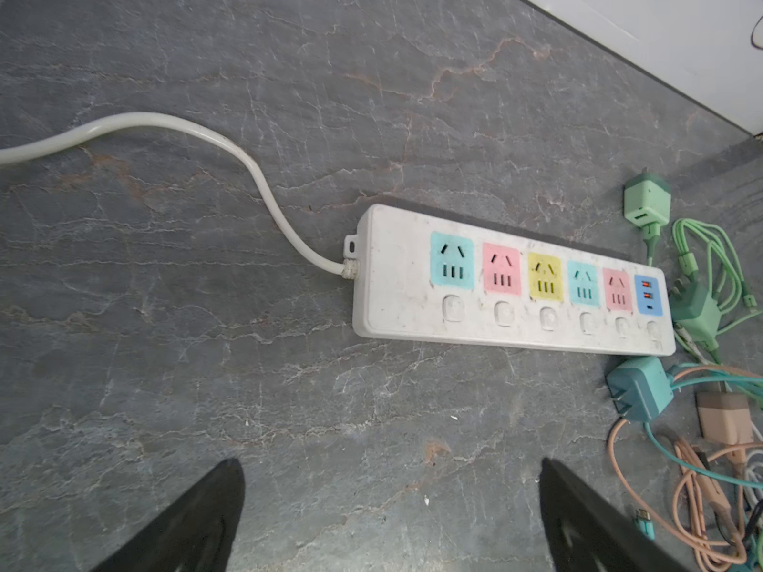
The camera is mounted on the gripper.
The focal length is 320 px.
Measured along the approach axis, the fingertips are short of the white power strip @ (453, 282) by 131 millimetres.
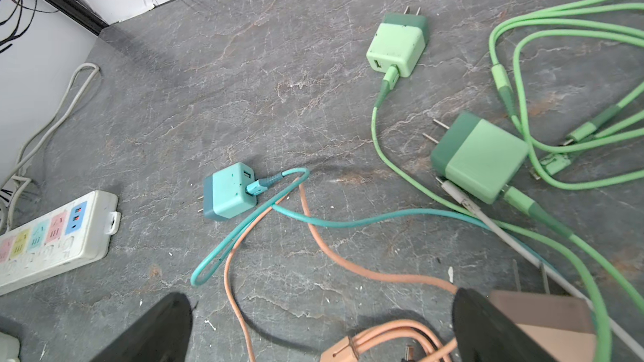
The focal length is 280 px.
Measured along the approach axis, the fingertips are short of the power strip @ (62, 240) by 205 millimetres.
